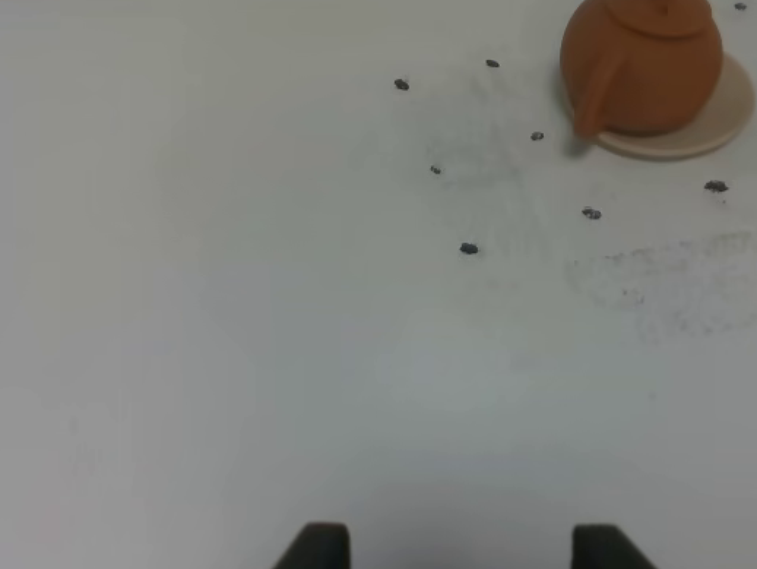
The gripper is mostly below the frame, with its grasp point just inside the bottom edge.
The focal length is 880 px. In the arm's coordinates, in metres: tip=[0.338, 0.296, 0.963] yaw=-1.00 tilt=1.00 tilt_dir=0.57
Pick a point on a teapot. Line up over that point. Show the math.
Teapot: pixel (642, 62)
Where the gripper would land: below the image
Error right in the image ~ 0.105 m
Error up in the image ~ 0.338 m
Image right, in the arm's axes = (cos(yaw), sin(yaw)) = (cos(-1.00), sin(-1.00)) = (0.540, -0.841)
Image up, in the arm's axes = (-sin(yaw), cos(yaw)) = (0.841, 0.540)
Move = error right * image right + error up * image up = 0.105 * (0.540, -0.841) + 0.338 * (0.841, 0.540) = (0.341, 0.094) m
Goal = tip + move = (0.338, 0.296) + (0.341, 0.094) = (0.679, 0.390) m
Distance to move = sqrt(0.341**2 + 0.094**2) = 0.354 m
Lined up to begin with (within 0.02 m)? 0.354 >= 0.02, so no
